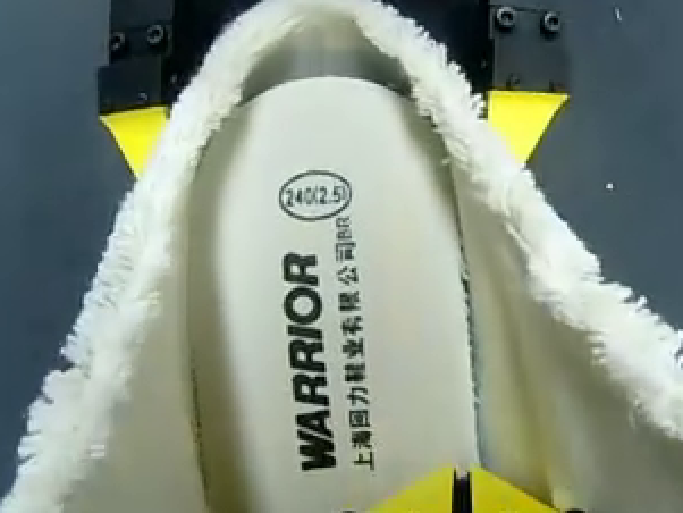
For my depth test, please say which of the pale insole at pixel 330,330 and pixel 579,264 is the farther object. The pale insole at pixel 330,330.
Find how much deeper pixel 457,275 is than pixel 534,507 in this image. (Unit: m) 0.029 m.
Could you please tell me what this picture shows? It shows a close-up view into a white shoe with fluffy edges and a pale insole printed with dark text, with yellow and black gripper parts around it.
Tell me whether pixel 665,71 is closer to the camera than pixel 547,450. Yes or no? No.
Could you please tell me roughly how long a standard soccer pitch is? A standard soccer pitch is usually about 105 metres long.
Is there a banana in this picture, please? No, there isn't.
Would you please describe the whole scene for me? A pale shoe with a fluffy white trim around its opening fills most of the view, and dark lettering is printed on its insole. Black parts with yellow tips appear near the top on both sides, and more yellow pieces show at the bottom. The background is a plain dark grey-blue.
